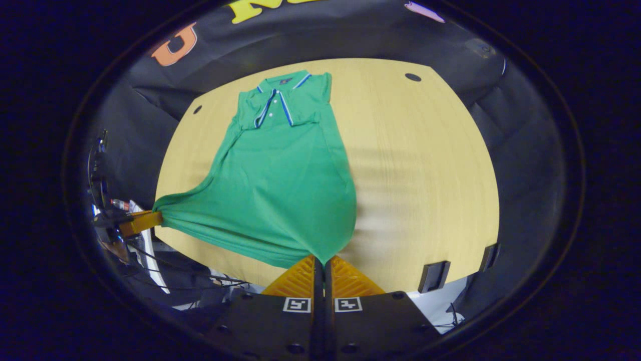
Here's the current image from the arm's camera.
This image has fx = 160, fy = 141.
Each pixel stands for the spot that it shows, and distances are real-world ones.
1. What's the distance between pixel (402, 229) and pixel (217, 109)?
Roughly 0.674 meters.
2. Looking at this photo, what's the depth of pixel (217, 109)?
0.424 meters.
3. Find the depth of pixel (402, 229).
Depth: 0.243 meters.
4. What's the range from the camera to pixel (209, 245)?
Pixel (209, 245) sits about 0.293 meters away.
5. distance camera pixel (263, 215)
That's 0.273 meters.
